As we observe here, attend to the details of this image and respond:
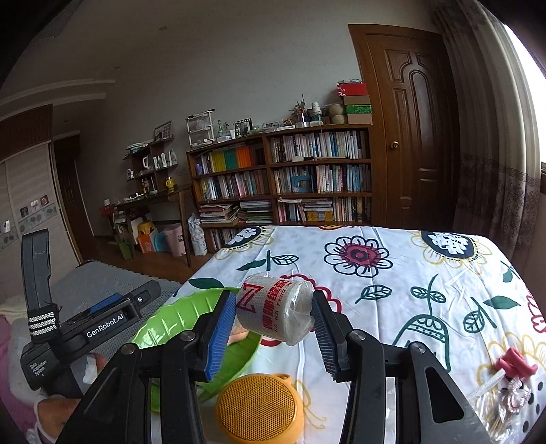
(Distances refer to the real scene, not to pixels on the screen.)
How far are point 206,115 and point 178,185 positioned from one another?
0.87 m

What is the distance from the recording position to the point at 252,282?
129 millimetres

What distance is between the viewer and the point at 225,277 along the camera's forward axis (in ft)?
1.39

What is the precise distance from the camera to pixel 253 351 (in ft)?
0.74

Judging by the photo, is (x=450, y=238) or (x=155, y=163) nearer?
(x=450, y=238)

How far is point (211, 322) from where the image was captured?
0.289 feet

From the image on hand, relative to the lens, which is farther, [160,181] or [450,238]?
[160,181]

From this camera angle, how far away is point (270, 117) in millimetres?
1561

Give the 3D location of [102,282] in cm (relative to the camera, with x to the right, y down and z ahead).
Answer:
(-116.7, 28.9, 105.4)

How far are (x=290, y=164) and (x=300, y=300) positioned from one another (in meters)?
1.55

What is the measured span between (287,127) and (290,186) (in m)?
0.48

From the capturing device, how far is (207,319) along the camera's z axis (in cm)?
9.2

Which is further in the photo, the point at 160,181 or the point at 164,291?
the point at 160,181

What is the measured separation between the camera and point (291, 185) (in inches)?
64.90

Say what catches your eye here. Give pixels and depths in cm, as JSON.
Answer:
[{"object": "mustard-yellow perforated disc", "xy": [259, 410], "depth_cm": 11.7}, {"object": "roll", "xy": [276, 313], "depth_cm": 10.9}, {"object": "tablecloth", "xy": [392, 290], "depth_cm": 30.9}]

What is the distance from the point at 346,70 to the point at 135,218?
2.92 metres

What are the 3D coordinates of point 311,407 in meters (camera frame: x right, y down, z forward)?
(0.041, 0.183, 0.174)

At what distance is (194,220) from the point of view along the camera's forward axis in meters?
1.98
